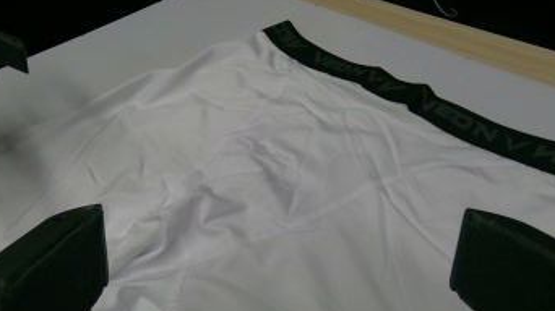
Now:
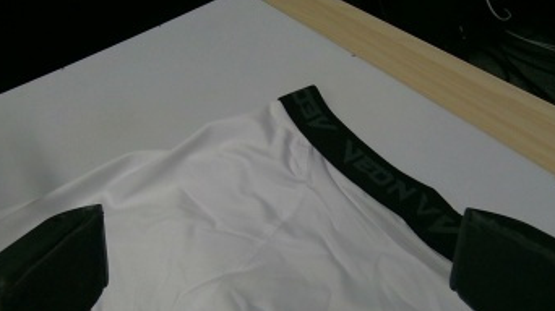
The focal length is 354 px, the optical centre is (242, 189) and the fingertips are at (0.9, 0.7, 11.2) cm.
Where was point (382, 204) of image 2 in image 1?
[344, 79]
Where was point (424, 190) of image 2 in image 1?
[373, 69]
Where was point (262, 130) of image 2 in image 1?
[251, 49]
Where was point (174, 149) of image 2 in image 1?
[183, 67]
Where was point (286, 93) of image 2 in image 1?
[268, 26]
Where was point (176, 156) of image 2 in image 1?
[186, 71]
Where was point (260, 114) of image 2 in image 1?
[249, 39]
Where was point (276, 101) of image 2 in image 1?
[260, 31]
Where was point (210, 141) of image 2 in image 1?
[212, 59]
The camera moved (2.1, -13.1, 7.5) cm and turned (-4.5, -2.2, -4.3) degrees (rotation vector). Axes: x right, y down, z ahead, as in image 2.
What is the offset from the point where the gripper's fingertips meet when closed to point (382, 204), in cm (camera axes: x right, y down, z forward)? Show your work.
Match in image 1: (344, 79)
Lens distortion: small
Corrected for the turn = (344, 79) rotated by (4.5, 2.2, 4.3) degrees = (371, 55)
Disparity in y = 55 − 204 = -149 px
Pixels from centre = 55 − 189 = -134 px
Depth = (focal length × move down − pixels from centre × move ahead) ÷ disparity = (354 × (-13.1) − (-134) × 7.5) ÷ (-149) = (-4637.4 − (-1005)) ÷ (-149) = -3632.4 ÷ (-149) = 24.4 cm
Right of the camera = (x − centre x) × depth ÷ focal length = (382 − 242) × 24.4 ÷ 354 = 9.6 cm
Down from the camera = (y − centre y) × depth ÷ focal length = (204 − 189) × 24.4 ÷ 354 = 1.0 cm
From the fingertips = (right, down, depth) − fingertips = (9.6, 1.0, 24.4) − (0.9, 0.7, 11.2) = (8.7, 0.3, 13.2) cm
Between the fingers? no
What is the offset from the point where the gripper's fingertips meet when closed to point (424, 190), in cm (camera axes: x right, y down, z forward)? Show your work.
Match in image 1: (373, 69)
Lens distortion: small
Corrected for the turn = (373, 69) rotated by (4.5, 2.2, 4.3) degrees = (403, 46)
Disparity in y = 46 − 190 = -144 px
Pixels from centre = 46 − 189 = -143 px
Depth = (focal length × move down − pixels from centre × move ahead) ÷ disparity = (354 × (-13.1) − (-143) × 7.5) ÷ (-144) = (-4637.4 − (-1072.5)) ÷ (-144) = -3564.9 ÷ (-144) = 24.8 cm
Right of the camera = (x − centre x) × depth ÷ focal length = (424 − 242) × 24.8 ÷ 354 = 12.8 cm
Down from the camera = (y − centre y) × depth ÷ focal length = (190 − 189) × 24.8 ÷ 354 = 0.1 cm
From the fingertips = (right, down, depth) − fingertips = (12.8, 0.1, 24.8) − (0.9, 0.7, 11.2) = (11.9, -0.6, 13.6) cm
Between the fingers? no
